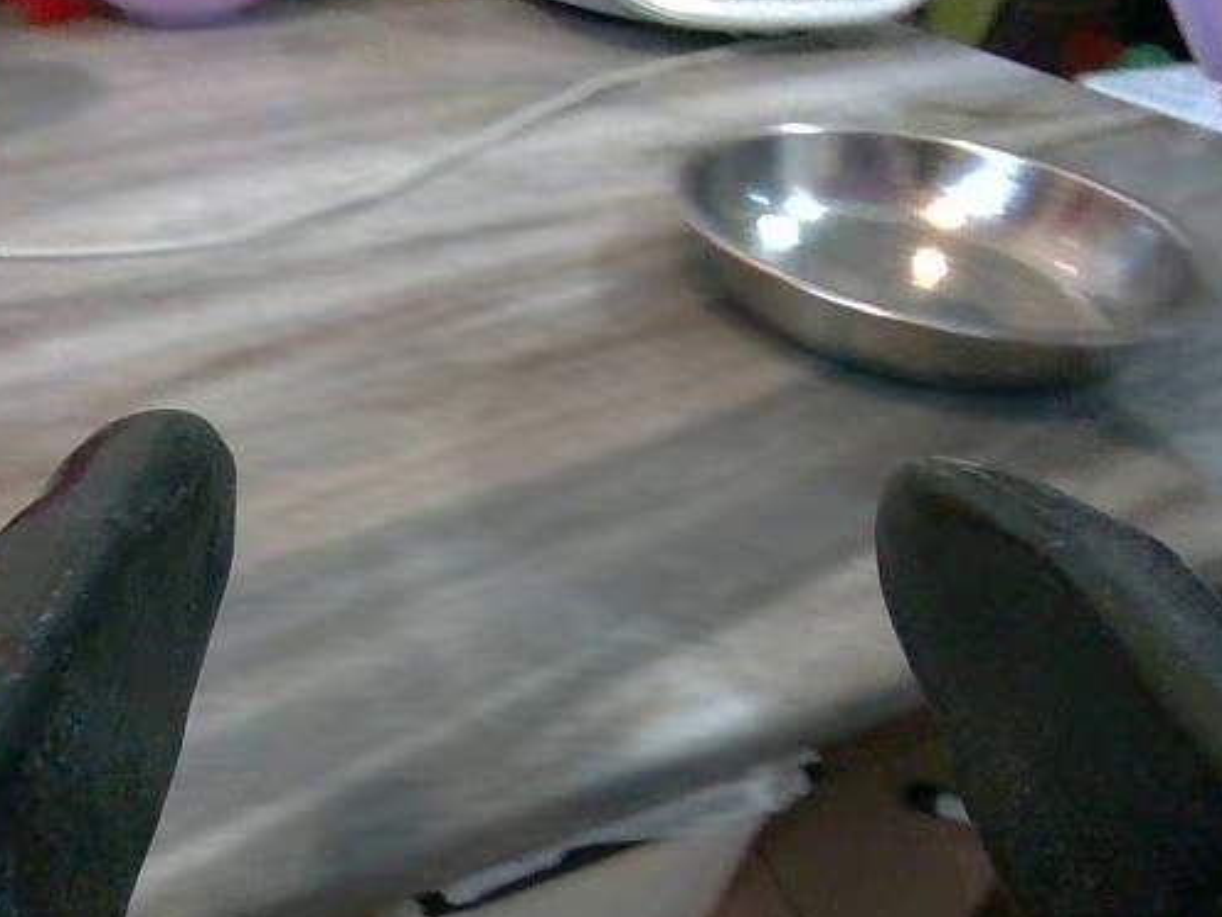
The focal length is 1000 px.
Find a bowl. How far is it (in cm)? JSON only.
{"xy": [922, 257], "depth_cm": 33.1}
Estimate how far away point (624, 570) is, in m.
0.212
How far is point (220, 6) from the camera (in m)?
0.551
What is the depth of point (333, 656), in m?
0.189
